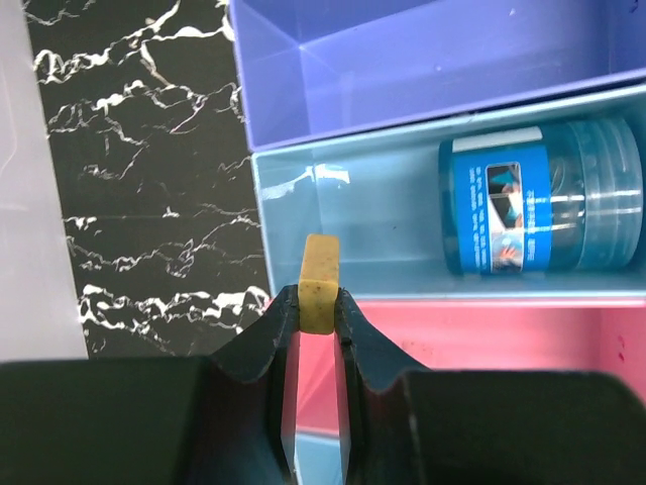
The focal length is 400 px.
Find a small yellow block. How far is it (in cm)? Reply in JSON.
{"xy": [321, 273], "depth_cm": 13.0}
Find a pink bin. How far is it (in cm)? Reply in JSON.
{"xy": [485, 333], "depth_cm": 23.0}
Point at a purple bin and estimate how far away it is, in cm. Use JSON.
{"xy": [425, 71], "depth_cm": 21.5}
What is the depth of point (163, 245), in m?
0.320
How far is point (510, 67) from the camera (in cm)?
19.9
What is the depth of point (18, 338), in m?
0.330
